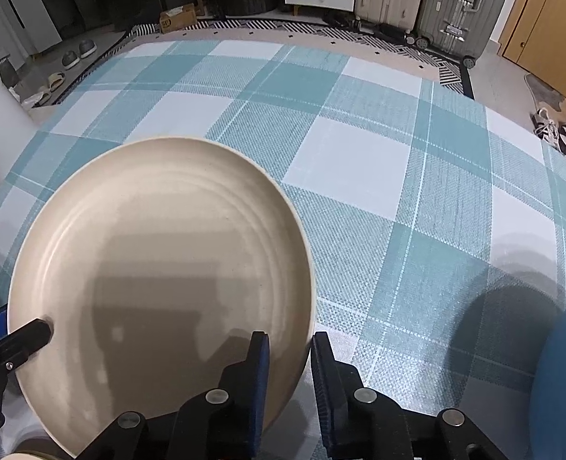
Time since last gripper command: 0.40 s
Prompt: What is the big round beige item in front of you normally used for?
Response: Holding or serving food

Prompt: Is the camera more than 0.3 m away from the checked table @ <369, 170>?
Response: no

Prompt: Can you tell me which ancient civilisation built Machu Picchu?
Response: Machu Picchu was built by the Inca.

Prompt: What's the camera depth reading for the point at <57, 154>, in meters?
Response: 0.247 m

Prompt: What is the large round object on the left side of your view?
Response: A beige plate

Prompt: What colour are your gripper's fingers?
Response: Black

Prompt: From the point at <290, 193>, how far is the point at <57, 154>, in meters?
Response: 0.273 m

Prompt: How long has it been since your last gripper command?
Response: It has been 0.40 s since my last gripper command.

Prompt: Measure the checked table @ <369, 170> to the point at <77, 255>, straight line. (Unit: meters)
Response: 0.210 m

